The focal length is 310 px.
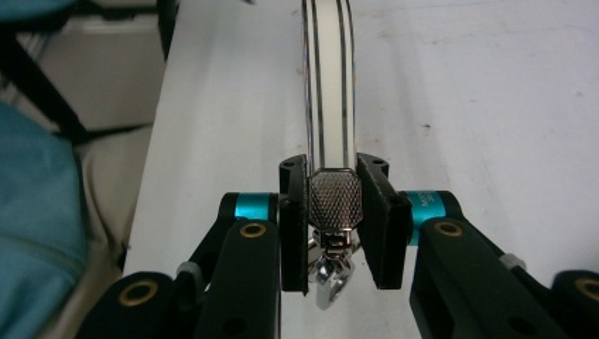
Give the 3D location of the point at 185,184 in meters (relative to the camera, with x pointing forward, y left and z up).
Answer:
(0.264, 0.098, -0.013)

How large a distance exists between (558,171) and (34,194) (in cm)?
51.9

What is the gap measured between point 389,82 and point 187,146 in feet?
0.679

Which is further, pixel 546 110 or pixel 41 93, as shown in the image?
pixel 41 93

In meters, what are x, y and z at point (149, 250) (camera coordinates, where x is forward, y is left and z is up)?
(0.238, 0.117, -0.064)

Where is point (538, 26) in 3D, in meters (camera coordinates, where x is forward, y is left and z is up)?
(0.340, -0.267, 0.160)

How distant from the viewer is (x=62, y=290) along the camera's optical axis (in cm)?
31.8

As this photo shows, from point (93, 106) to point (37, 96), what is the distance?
680 mm

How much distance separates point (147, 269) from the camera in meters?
0.232

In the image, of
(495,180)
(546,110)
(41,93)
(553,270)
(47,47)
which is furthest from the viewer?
(47,47)

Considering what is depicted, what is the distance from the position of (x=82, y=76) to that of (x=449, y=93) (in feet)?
4.279

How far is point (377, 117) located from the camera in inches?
11.40

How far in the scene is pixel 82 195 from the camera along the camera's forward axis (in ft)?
1.241

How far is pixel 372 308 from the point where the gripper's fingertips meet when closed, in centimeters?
14.1

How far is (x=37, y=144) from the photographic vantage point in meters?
0.361

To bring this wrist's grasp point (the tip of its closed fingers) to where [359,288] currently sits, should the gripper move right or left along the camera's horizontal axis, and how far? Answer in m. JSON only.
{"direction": "right", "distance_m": 0.034}

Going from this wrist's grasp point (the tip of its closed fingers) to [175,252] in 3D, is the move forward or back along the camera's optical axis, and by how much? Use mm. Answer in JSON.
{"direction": "forward", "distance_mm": 125}

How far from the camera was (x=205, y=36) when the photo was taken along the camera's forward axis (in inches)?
13.99

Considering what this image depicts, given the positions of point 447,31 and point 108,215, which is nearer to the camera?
point 447,31

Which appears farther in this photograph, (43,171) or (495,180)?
(43,171)

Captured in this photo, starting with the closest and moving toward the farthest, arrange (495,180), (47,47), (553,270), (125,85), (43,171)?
(553,270), (495,180), (43,171), (125,85), (47,47)

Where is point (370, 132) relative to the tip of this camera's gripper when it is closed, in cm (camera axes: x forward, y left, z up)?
(17.0, -5.7, 4.0)

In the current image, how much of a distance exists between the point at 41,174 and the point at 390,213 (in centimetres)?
42.9

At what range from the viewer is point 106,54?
1.196 m

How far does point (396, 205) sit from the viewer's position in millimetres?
69

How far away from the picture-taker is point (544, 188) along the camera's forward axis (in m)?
0.249

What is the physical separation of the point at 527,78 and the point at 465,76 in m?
0.061
